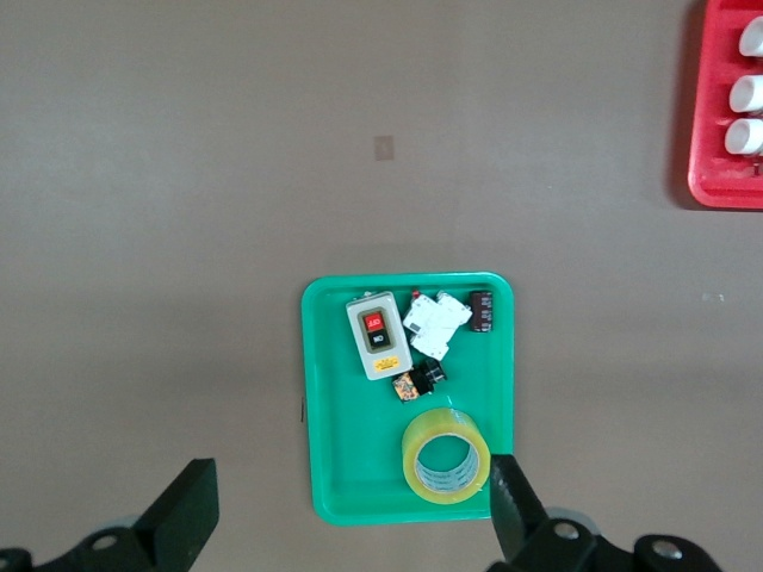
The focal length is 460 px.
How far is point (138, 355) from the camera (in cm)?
60.2
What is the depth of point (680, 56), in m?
0.57
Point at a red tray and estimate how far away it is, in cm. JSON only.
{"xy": [724, 181], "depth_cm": 59.2}
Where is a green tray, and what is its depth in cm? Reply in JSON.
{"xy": [359, 420], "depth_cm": 62.0}
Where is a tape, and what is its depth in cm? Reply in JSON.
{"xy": [444, 487], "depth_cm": 59.6}
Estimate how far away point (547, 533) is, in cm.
10.4
